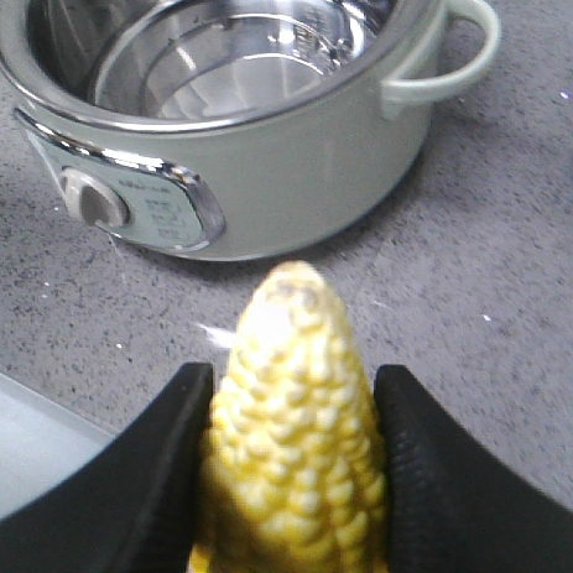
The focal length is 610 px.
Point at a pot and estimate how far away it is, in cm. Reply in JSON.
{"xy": [218, 118], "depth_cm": 26.7}
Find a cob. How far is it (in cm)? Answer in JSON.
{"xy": [292, 491], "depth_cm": 8.8}
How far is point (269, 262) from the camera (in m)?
0.38
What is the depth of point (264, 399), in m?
0.09
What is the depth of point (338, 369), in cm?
8.9
